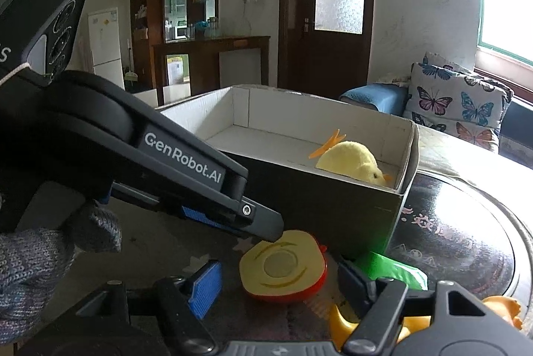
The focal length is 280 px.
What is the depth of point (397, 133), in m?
0.322
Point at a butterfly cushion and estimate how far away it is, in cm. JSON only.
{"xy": [460, 105], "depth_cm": 123.0}
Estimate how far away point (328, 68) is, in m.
2.205
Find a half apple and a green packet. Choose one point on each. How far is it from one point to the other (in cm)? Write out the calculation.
Half apple: pixel (287, 270), depth ~ 17.2 cm
Green packet: pixel (376, 265), depth ~ 17.7 cm
Difference in the image plane ~ 6.1 cm
Depth difference = 17.7 - 17.2 = 0.5 cm
Total distance = sqrt(difference in the image plane**2 + depth difference**2) = sqrt(6.1**2 + 0.5**2) = 6.1 cm
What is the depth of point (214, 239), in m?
0.231
